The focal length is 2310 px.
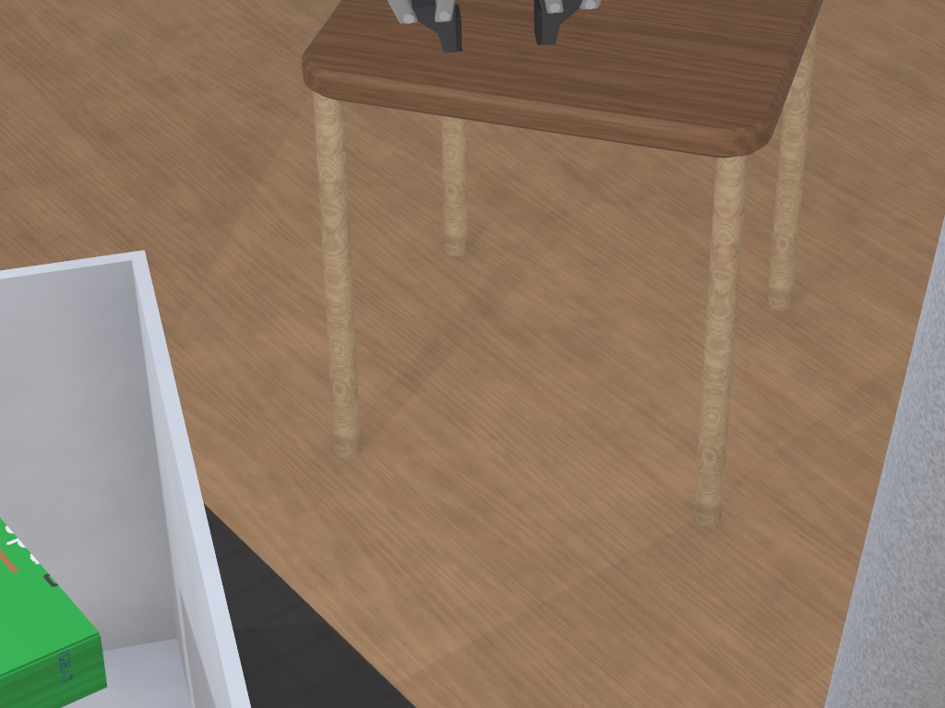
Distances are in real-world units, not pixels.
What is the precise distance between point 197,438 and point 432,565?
0.318 meters

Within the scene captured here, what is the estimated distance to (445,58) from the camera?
6.935 ft

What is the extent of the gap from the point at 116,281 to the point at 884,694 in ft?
2.080

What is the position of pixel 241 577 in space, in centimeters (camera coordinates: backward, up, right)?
(-112.3, -10.9, -11.3)

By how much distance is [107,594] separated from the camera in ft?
3.474

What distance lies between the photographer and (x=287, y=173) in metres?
2.810

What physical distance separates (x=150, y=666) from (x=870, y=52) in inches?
84.43

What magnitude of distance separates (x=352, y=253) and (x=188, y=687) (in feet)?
5.418

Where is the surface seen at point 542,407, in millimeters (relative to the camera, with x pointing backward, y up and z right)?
(-2441, -57, 74)

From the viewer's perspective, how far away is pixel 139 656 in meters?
1.076

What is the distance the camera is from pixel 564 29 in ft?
7.068

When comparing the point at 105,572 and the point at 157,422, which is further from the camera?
the point at 105,572

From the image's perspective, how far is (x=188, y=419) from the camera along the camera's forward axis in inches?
95.67

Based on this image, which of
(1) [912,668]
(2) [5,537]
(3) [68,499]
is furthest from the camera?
(3) [68,499]

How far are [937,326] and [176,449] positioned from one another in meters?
0.569

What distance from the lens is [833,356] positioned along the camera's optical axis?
8.229ft

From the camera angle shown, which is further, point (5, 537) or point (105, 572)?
point (105, 572)

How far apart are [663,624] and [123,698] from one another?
1.178m

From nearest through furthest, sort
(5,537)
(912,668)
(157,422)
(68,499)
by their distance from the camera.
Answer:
(912,668), (5,537), (157,422), (68,499)

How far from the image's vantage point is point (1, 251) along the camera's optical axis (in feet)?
8.803

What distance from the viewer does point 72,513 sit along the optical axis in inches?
40.38

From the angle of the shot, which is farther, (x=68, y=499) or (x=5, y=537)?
(x=68, y=499)

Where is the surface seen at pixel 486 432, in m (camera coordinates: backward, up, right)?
(-2.408, -0.082, 0.015)
